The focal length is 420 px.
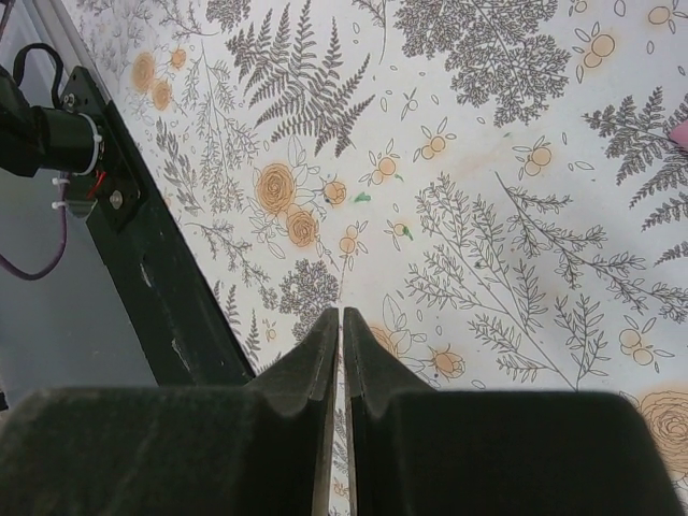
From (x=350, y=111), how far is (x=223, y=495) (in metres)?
0.287

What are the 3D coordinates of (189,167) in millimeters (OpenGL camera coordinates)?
(-143, 88, -388)

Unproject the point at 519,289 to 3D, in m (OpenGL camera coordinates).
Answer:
(0.100, -0.015, -0.241)

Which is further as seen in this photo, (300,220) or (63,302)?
(63,302)

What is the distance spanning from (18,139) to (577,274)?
1.493 ft

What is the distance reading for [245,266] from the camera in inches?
14.03

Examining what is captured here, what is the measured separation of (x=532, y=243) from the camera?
0.236 metres

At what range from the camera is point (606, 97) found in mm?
213

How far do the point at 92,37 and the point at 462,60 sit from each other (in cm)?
43.4

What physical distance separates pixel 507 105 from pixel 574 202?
66mm

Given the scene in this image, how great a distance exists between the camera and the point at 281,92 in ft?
1.073

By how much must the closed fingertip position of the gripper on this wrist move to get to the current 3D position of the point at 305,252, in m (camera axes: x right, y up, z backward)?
(-0.028, 0.027, -0.172)

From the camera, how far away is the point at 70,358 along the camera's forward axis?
0.534 metres

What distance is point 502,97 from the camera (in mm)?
240

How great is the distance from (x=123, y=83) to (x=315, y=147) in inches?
10.56

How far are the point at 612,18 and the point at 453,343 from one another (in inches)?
7.61

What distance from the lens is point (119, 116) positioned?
0.448m

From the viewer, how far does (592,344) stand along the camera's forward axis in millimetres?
222

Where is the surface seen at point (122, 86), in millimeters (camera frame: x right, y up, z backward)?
(-235, 186, -441)

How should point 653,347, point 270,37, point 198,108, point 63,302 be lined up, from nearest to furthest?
point 653,347 → point 270,37 → point 198,108 → point 63,302

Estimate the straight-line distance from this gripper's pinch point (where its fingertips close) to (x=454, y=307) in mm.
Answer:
133

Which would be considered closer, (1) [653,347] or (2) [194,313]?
(1) [653,347]

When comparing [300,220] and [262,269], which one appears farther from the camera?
[262,269]

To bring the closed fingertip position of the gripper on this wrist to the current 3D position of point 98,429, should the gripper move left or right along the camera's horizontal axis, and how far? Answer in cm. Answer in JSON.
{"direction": "left", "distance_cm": 1.8}

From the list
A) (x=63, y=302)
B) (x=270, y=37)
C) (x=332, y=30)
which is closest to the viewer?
(x=332, y=30)

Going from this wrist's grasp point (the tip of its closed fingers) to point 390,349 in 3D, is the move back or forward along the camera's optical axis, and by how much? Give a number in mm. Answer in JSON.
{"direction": "back", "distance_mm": 48}

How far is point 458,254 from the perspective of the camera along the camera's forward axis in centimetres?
25.9
